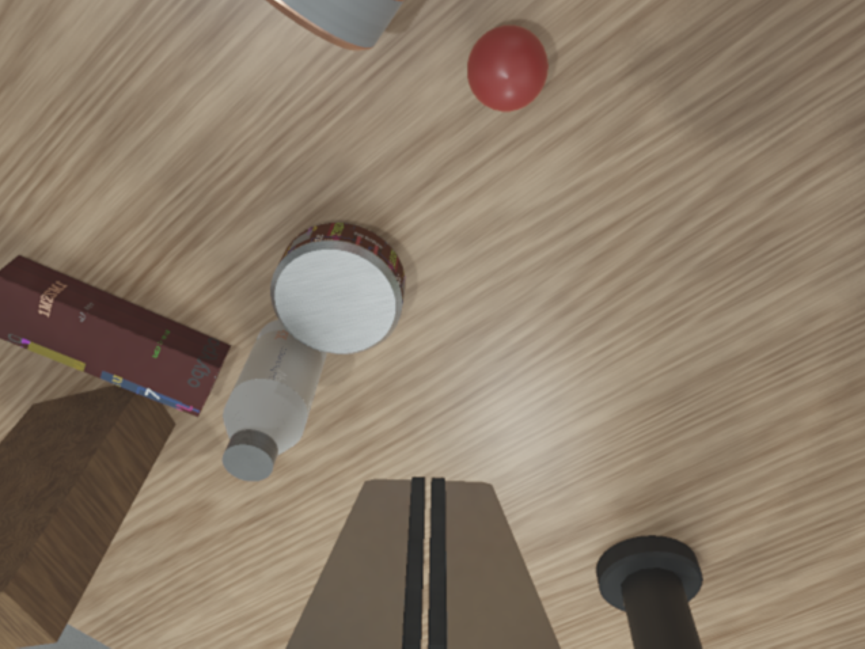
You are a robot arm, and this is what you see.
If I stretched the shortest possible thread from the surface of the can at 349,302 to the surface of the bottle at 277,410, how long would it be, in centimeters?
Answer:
0.6
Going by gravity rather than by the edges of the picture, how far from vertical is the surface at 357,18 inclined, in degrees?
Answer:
45
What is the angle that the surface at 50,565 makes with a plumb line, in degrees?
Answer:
0
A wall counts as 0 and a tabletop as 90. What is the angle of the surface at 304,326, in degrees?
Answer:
90
